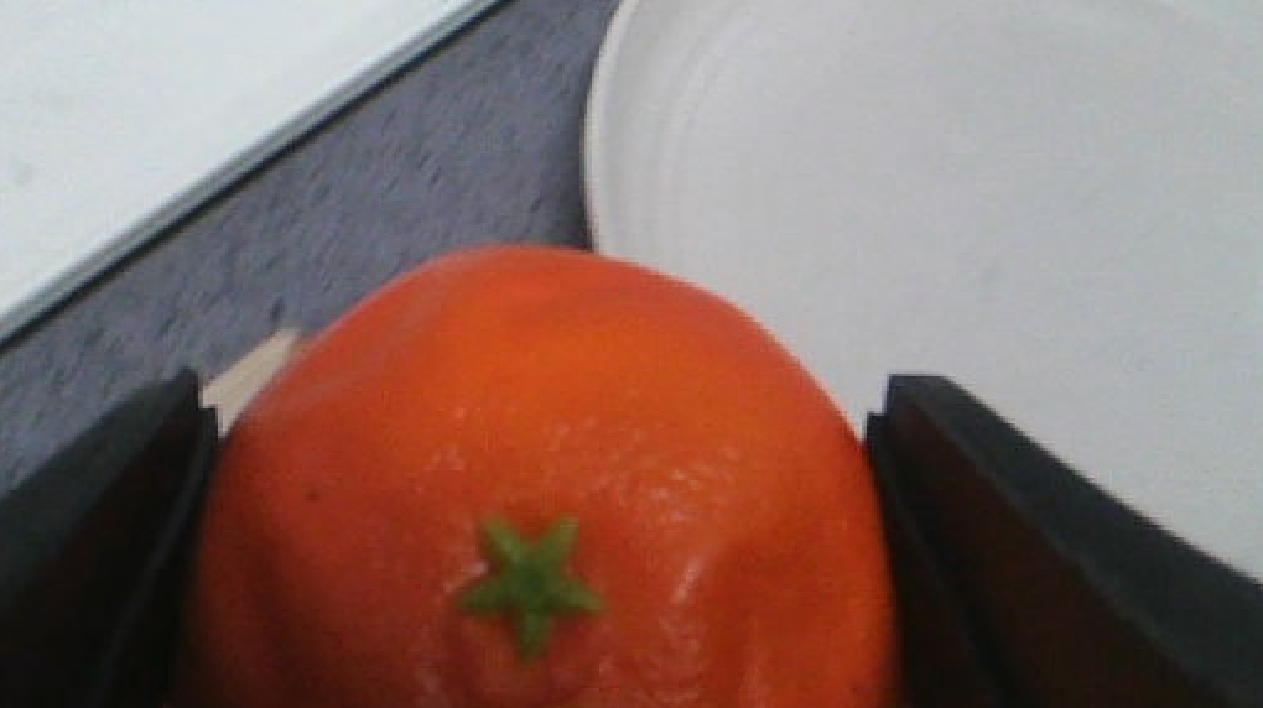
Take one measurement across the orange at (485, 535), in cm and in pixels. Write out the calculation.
Physical size: about 5.6 cm
Edge pixels: (201, 535), (880, 535)
Size in the image = 880 - 201 = 679 px
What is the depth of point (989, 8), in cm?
28.0
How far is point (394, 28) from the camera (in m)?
0.27
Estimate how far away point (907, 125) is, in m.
0.26
